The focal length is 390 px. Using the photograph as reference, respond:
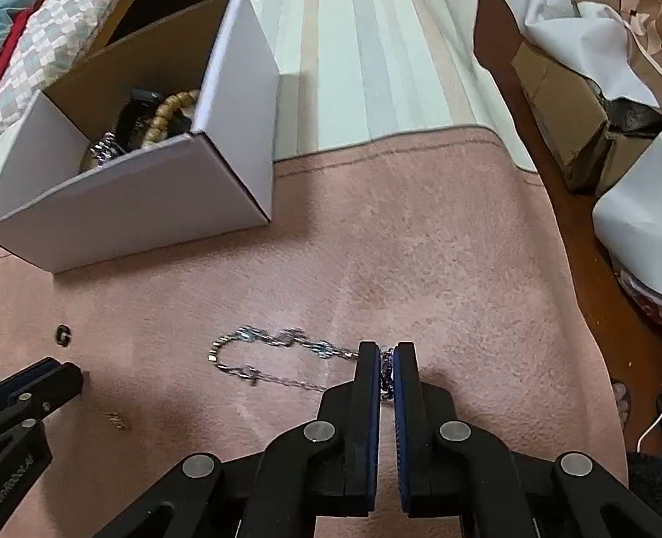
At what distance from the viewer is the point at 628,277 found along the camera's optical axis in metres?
0.456

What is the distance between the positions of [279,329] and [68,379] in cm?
12.8

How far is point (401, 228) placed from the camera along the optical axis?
174 mm

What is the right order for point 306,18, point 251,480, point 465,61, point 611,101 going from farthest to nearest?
1. point 611,101
2. point 306,18
3. point 465,61
4. point 251,480

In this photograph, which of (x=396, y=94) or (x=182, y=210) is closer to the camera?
(x=182, y=210)

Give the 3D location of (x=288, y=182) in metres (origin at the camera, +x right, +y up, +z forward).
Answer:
(-0.023, 0.045, 0.200)

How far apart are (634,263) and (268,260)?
516 mm

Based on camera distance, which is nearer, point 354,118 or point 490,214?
point 490,214

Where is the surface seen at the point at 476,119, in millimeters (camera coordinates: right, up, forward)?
(76, 80, 187)

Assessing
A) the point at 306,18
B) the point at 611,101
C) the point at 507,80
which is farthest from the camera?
the point at 507,80

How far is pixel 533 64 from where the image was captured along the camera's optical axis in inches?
22.34

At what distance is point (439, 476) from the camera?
6.4cm

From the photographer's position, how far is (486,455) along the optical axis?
62 millimetres

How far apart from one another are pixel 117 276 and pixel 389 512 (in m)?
0.189

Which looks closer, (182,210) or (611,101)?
(182,210)

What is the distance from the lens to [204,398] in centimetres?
16.7

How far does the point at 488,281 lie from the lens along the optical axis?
0.507 feet

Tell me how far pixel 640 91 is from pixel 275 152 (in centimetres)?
57.7

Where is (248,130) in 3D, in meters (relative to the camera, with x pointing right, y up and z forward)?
(-0.040, 0.064, 0.173)

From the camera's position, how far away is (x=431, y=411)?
0.081m

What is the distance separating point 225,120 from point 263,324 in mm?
90

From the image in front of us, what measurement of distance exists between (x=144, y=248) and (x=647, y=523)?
0.234 meters

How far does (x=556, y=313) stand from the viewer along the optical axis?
14.6 cm
